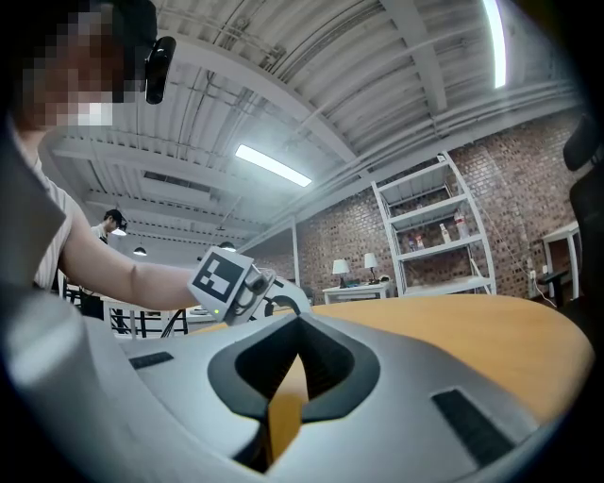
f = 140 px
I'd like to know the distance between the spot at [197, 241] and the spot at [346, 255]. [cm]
475.7
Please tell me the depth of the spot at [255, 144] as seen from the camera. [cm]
192.3
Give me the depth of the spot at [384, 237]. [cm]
204.1
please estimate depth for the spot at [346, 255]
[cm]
248.1
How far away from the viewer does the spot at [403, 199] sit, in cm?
180.2
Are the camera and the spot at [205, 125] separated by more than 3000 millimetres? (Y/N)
N
